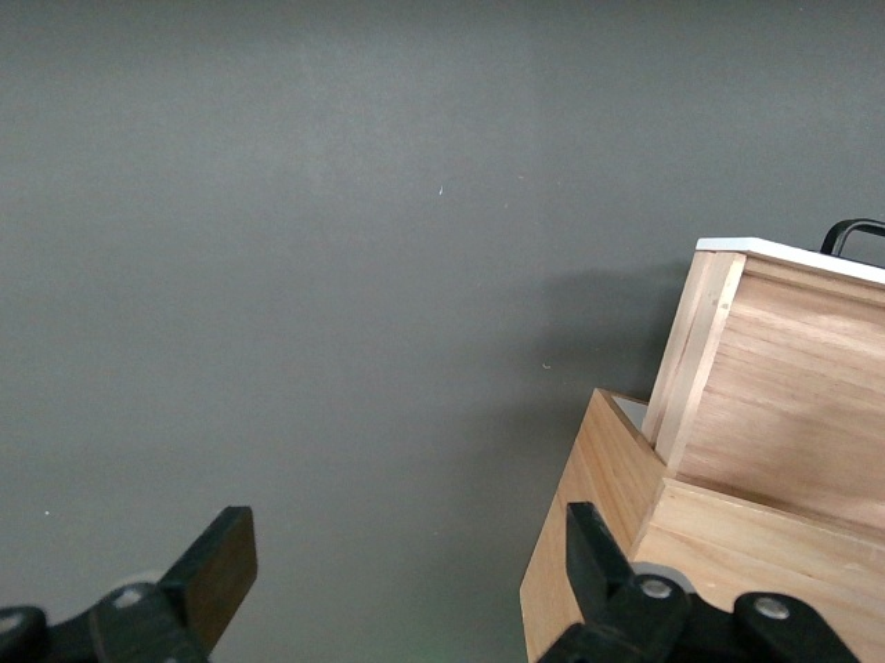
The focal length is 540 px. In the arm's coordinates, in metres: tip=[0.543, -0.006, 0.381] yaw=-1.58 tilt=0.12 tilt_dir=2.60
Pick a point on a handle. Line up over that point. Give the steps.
Handle: at (834, 242)
Where the gripper would land: (459, 324)
Error right in the picture ~ 0.270 m
Error up in the picture ~ 0.080 m
Picture right, in the arm's axes = (cos(yaw), sin(yaw)) = (cos(-1.58), sin(-1.58)) = (-0.009, -1.000)
Picture up, in the arm's axes = (-sin(yaw), cos(yaw)) = (1.000, -0.009)
Move = error right * picture right + error up * picture up = 0.270 * (-0.009, -1.000) + 0.080 * (1.000, -0.009) = (0.078, -0.271) m
Target = tip + move = (0.543, -0.006) + (0.078, -0.271) = (0.621, -0.277) m
Distance to move = sqrt(0.078**2 + (-0.271)**2) = 0.282 m
Lined up before the move (within 0.02 m)? 0.282 >= 0.02, so no
